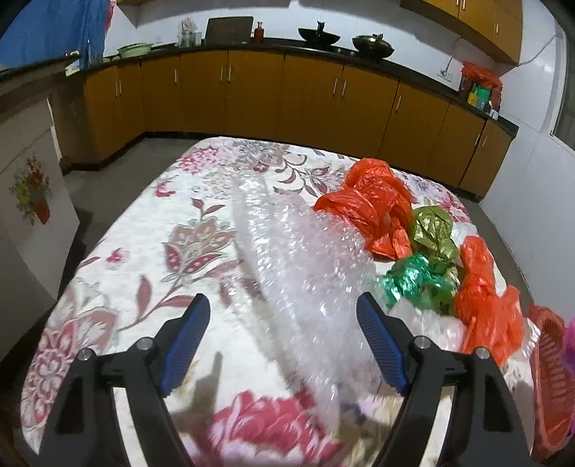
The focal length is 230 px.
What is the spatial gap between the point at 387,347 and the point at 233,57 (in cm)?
166.4

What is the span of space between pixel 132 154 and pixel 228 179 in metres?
1.621

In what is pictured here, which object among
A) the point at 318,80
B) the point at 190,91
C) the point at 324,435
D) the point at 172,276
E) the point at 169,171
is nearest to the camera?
the point at 324,435

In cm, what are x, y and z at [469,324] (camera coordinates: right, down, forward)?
(14.5, 7.1, 13.0)

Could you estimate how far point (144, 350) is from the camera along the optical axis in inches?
2.33

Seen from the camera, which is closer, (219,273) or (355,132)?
(219,273)

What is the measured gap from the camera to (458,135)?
1.256 m

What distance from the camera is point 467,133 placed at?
4.006 ft

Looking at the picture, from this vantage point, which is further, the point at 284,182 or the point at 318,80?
the point at 318,80

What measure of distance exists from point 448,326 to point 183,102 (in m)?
1.861

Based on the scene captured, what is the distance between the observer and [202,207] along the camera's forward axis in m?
0.261

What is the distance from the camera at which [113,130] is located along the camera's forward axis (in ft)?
3.889

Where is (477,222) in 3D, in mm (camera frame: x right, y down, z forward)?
(1472, -96, 1344)

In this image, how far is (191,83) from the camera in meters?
1.289

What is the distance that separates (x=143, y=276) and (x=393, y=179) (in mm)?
272

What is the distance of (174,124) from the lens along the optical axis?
1512 mm

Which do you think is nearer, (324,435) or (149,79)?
(324,435)

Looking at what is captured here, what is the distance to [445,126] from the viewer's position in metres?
1.245

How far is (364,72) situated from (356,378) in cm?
156.9

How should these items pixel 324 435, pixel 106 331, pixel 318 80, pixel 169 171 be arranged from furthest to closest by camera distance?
pixel 318 80
pixel 169 171
pixel 106 331
pixel 324 435

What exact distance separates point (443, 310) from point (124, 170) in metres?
1.699

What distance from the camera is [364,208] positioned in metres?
0.205

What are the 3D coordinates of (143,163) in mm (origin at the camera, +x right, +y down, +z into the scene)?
(-968, -477, 1298)
